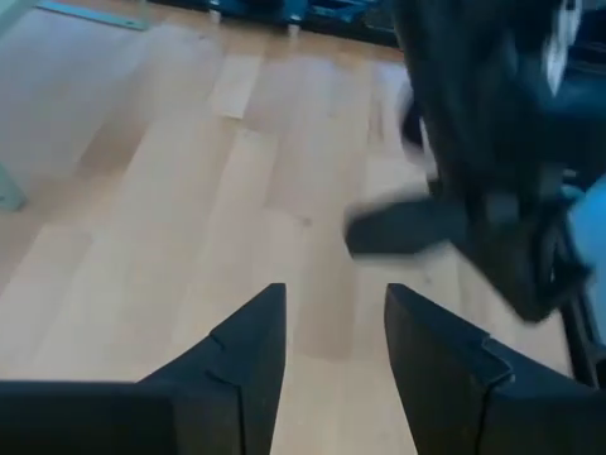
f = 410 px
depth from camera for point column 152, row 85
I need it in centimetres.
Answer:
I'd say 46.6 centimetres.
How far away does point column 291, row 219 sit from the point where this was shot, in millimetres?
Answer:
It's 388 millimetres away.
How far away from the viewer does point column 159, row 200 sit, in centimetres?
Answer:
38.2 centimetres.
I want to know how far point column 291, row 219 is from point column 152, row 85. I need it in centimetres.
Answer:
Around 23.7 centimetres.
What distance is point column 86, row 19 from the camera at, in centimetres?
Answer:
Depth: 51.6 centimetres.
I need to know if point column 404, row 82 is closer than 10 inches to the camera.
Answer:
nope
